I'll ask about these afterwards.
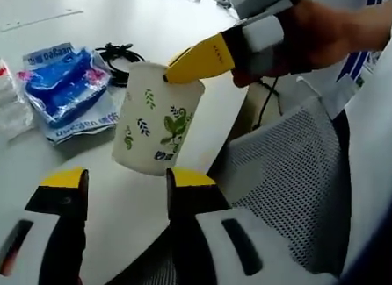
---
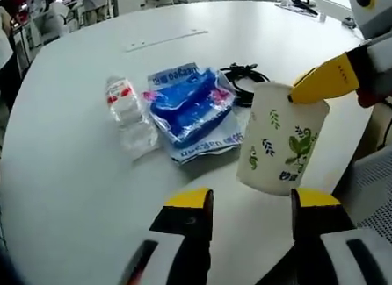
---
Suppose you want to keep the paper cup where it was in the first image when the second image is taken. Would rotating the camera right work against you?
no

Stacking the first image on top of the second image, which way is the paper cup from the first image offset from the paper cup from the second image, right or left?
left

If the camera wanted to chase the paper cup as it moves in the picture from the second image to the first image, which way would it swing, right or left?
left

